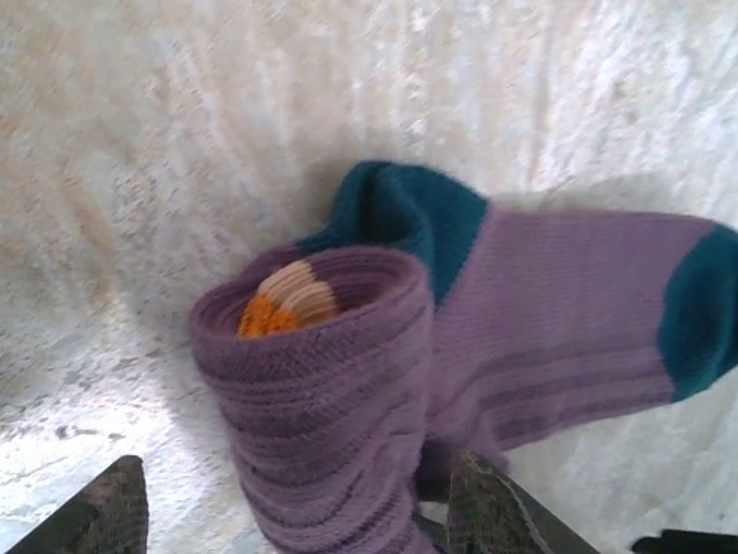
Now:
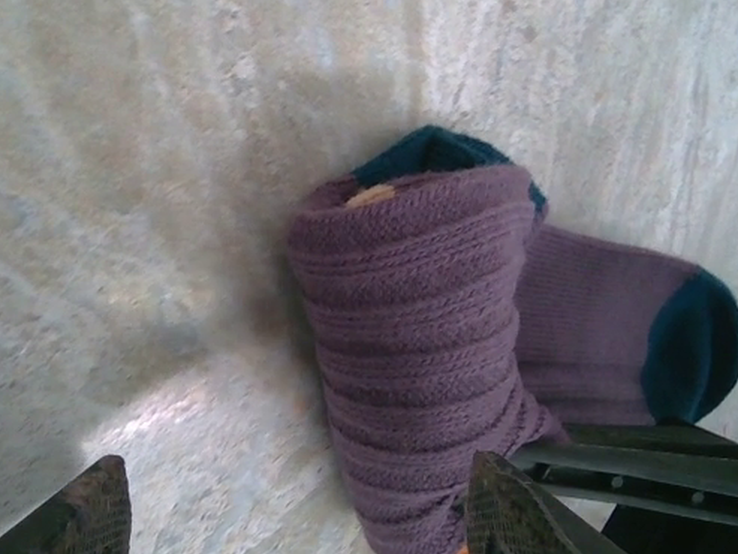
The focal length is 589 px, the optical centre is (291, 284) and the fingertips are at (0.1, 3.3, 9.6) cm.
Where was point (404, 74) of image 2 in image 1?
[529, 141]
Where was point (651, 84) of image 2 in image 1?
[734, 168]
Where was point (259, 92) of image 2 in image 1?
[425, 145]
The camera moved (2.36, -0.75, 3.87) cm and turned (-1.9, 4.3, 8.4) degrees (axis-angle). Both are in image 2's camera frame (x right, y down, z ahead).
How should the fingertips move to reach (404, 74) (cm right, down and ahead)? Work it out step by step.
Match in image 1: (529, 141)
Lens distortion: small
Corrected for the turn = (529, 141) rotated by (1.9, -4.3, -8.4) degrees = (457, 95)
Parallax in x = 457 − 404 = 53 px
Pixels from centre = 457 − 291 = 166 px
Depth = (focal length × move right − pixels from centre × move ahead) ÷ parallax = (589 × 2.36 − 166 × 3.87) ÷ 53 = (1390.04 − 642.42) ÷ 53 = 747.62 ÷ 53 = 14.1 cm
Right of the camera = (x − centre x) × depth ÷ focal length = (404 − 291) × 14.1 ÷ 589 = 2.7 cm
Down from the camera = (y − centre y) × depth ÷ focal length = (74 − 284) × 14.1 ÷ 589 = -5.0 cm
From the fingertips = (right, down, depth) − fingertips = (2.7, -5.0, 14.1) − (0.1, 3.3, 9.6) = (2.6, -8.3, 4.5) cm
Between the fingers? no
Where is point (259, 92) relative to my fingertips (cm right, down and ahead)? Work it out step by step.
Match in image 1: (425, 145)
Lens distortion: small
Corrected for the turn = (425, 145) rotated by (1.9, -4.3, -8.4) degrees = (357, 111)
Parallax in x = 357 − 259 = 98 px
Pixels from centre = 357 − 291 = 66 px
Depth = (focal length × move right − pixels from centre × move ahead) ÷ parallax = (589 × 2.36 − 66 × 3.87) ÷ 98 = (1390.04 − 255.42) ÷ 98 = 1134.62 ÷ 98 = 11.6 cm
Right of the camera = (x − centre x) × depth ÷ focal length = (259 − 291) × 11.6 ÷ 589 = -0.6 cm
Down from the camera = (y − centre y) × depth ÷ focal length = (92 − 284) × 11.6 ÷ 589 = -3.8 cm
From the fingertips = (right, down, depth) − fingertips = (-0.6, -3.8, 11.6) − (0.1, 3.3, 9.6) = (-0.7, -7.1, 2.0) cm
Between the fingers? no
